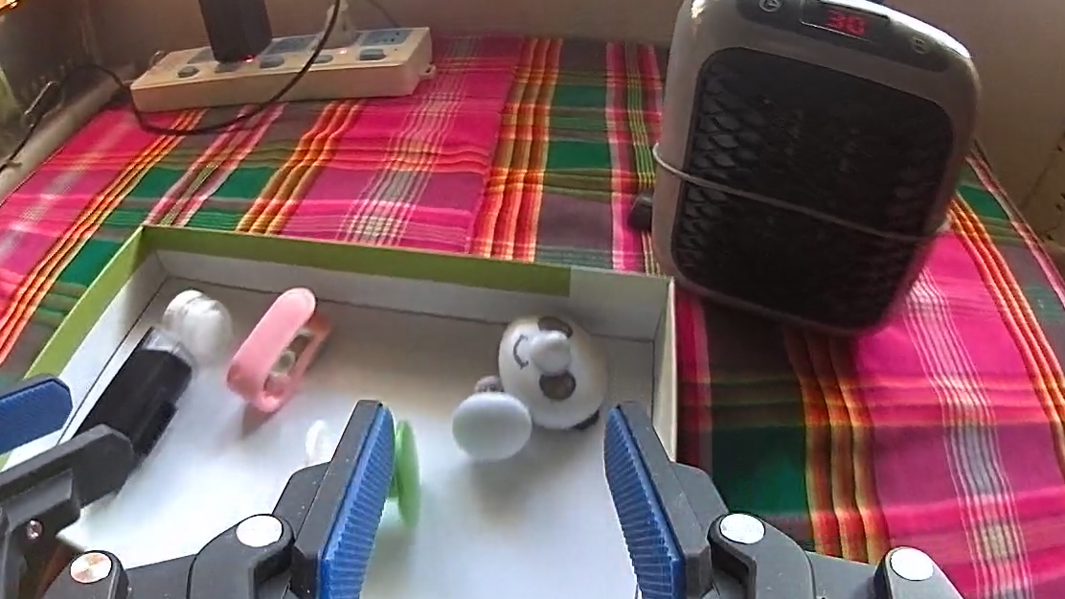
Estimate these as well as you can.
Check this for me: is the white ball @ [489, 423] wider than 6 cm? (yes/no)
No
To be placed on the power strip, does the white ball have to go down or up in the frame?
Up
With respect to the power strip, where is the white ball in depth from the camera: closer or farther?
Closer
